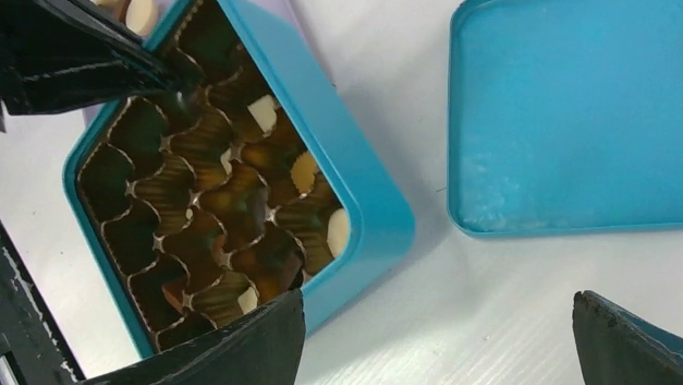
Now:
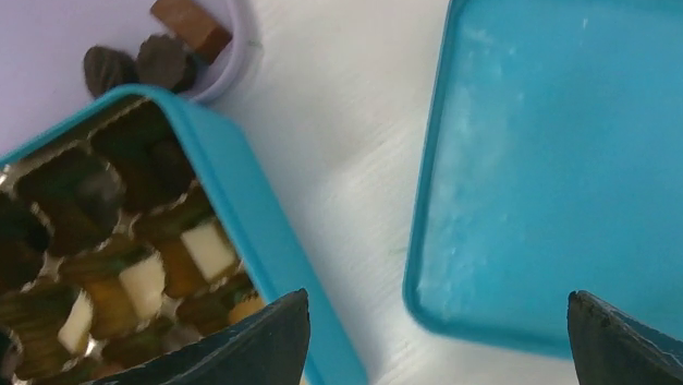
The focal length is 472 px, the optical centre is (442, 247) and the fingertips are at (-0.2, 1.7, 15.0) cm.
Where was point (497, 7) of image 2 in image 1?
[484, 20]
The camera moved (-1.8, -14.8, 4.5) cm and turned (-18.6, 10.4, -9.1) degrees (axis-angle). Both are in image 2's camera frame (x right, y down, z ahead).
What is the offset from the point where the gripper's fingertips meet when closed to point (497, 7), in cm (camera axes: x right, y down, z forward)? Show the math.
Match in image 1: (484, 20)
Lens distortion: small
Without the rotation = (484, 20) rotated by (18.6, -10.4, 9.1) degrees = (456, -204)
Parallax in y = -204 − 7 = -211 px
Pixels from centre = -204 − 247 = -451 px
Depth = (focal length × move down − pixels from centre × move ahead) ÷ parallax = (472 × (-14.8) − (-451) × 4.5) ÷ (-211) = (-6985.6 − (-2029.5)) ÷ (-211) = -4956.1 ÷ (-211) = 23.5 cm
Right of the camera = (x − centre x) × depth ÷ focal length = (497 − 442) × 23.5 ÷ 472 = 2.7 cm
Down from the camera = (y − centre y) × depth ÷ focal length = (7 − 247) × 23.5 ÷ 472 = -11.9 cm
From the fingertips = (right, down, depth) − fingertips = (2.7, -11.9, 23.5) − (-0.2, 1.7, 15.0) = (2.9, -13.6, 8.5) cm
If I closed now, would that point be between the fingertips? no
